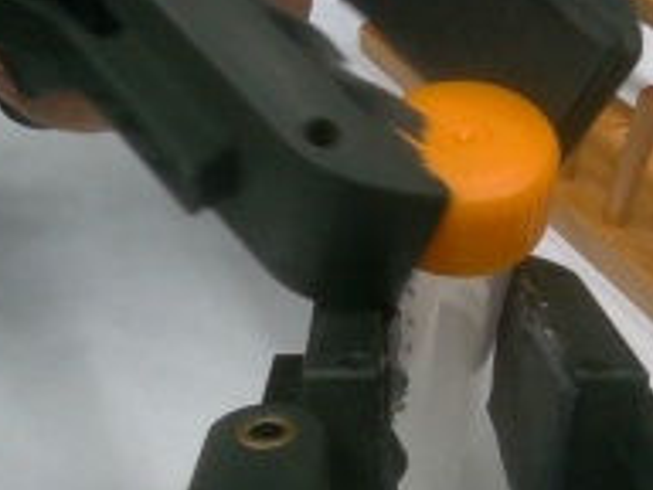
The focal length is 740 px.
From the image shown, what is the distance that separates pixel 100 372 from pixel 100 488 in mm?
44

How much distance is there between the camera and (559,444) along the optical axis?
0.237 feet

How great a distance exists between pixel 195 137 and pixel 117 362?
191 millimetres

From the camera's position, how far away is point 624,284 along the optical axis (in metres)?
0.266

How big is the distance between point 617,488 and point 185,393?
0.644 feet

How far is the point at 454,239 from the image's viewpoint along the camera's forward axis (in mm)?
73

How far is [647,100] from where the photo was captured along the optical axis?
0.231 m

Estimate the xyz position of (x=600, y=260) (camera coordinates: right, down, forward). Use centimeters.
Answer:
(10.4, 0.6, 27.4)

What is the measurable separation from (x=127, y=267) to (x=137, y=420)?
2.73 inches

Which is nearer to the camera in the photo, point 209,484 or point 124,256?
point 209,484

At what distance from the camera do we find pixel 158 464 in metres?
0.235

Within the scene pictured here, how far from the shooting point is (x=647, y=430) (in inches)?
2.67

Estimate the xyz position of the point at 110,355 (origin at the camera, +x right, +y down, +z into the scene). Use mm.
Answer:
(-76, 40, 265)

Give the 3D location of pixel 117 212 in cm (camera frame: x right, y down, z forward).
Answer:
(-8.6, -1.3, 31.3)

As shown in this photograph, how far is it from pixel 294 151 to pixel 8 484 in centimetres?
20.2

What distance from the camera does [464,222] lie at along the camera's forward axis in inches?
2.62

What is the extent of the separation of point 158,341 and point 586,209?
0.550ft

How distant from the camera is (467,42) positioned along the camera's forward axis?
104mm

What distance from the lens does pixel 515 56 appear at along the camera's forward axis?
0.098m
